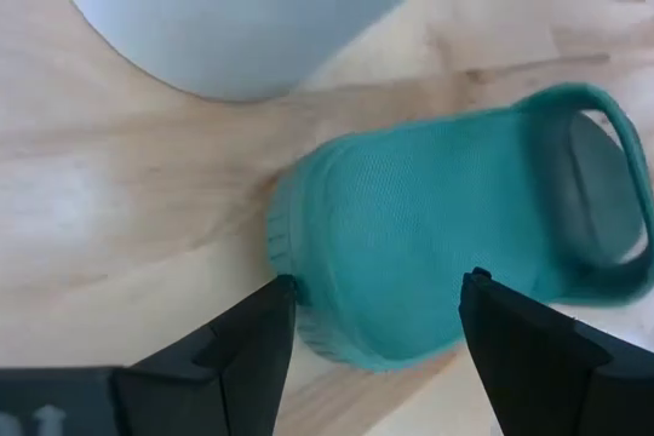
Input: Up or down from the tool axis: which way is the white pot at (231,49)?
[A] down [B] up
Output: B
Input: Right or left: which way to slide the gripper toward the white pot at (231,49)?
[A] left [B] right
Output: A
